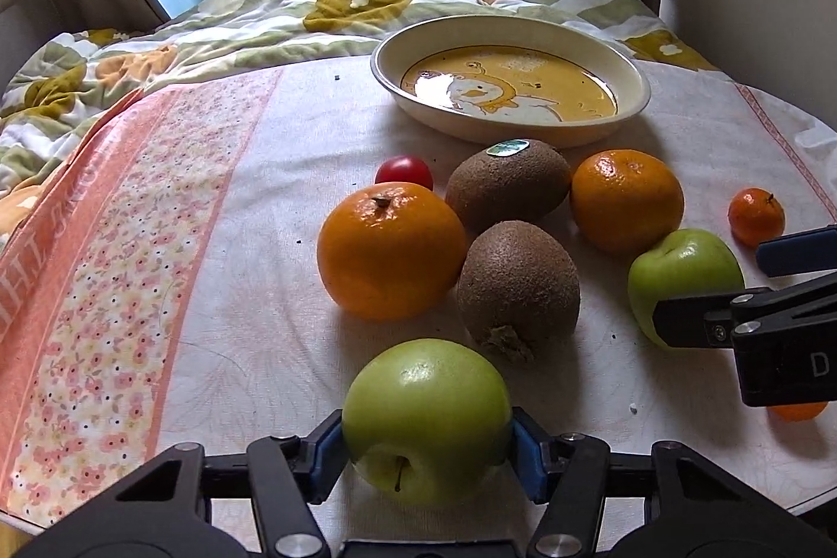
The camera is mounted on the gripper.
(1) Let's figure out how wide the orange @ column 391, row 249 is. Give it in cm. Roughly is fine. Reply in plain English.
Solution: Measured across, the orange @ column 391, row 249 comes to 6 centimetres.
(2) From this vantage point, how far off is the cloth @ column 158, row 299 in cm? Roughly is fine. Reply in plain English.
Solution: Seen from the camera, the cloth @ column 158, row 299 lies at a depth of 21 centimetres.
(3) Estimate the distance from the camera to the cream plate. Give it in cm. Roughly is fine. Reply in plain English.
Solution: Relative to the camera, the cream plate sits at a depth of 30 centimetres.
